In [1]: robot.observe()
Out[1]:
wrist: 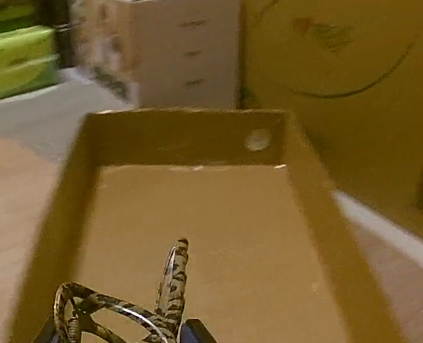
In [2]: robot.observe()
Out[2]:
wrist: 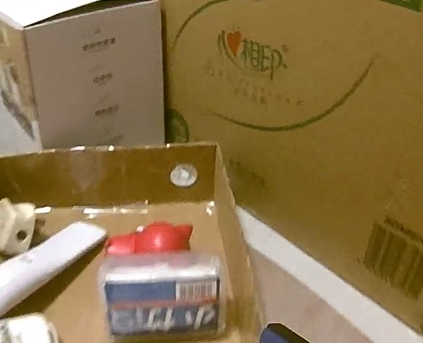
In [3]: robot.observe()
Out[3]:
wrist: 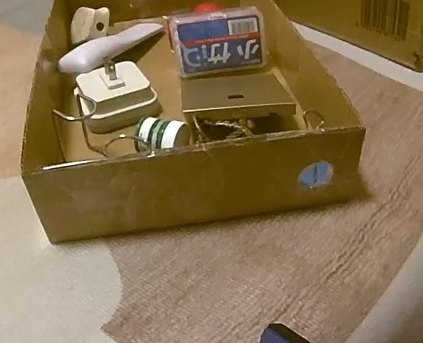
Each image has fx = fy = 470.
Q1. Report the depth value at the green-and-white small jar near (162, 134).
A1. ~33.4 cm

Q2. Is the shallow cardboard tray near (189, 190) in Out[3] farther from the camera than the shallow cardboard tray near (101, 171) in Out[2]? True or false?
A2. false

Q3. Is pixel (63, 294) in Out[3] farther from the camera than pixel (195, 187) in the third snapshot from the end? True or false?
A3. false

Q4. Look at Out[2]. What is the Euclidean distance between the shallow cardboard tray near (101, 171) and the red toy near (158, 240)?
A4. ~10.4 cm

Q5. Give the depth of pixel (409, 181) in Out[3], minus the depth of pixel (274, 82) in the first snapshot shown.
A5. -17.5 cm

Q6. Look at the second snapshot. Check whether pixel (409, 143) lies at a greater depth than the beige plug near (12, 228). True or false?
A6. false

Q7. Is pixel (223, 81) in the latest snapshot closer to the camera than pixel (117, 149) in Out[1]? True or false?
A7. true

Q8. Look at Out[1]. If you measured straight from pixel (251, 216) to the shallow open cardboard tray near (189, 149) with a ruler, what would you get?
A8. ~10.8 cm

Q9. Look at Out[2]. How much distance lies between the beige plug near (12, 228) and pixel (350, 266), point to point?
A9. ~26.8 cm

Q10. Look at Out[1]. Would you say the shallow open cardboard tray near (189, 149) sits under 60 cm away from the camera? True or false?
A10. true

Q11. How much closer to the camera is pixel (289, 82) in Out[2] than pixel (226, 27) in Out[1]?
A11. 16.0 cm

